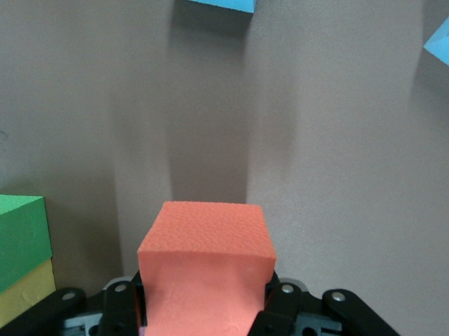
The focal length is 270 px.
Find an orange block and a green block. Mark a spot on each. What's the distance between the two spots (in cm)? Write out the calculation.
Orange block: pixel (206, 253), depth ≈ 11.4 cm
Green block: pixel (25, 248), depth ≈ 23.1 cm
Gap across the image ≈ 16.7 cm
Depth gap = 23.1 - 11.4 = 11.7 cm
Total distance = √(gap across the image² + depth gap²) = √(16.7² + 11.7²) = 20.4 cm
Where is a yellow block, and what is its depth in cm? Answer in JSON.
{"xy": [36, 285], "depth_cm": 24.6}
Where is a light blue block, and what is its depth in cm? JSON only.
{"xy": [437, 45], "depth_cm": 17.9}
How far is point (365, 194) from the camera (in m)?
0.21
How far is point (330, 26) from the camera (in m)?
0.19
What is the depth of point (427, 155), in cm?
20.4
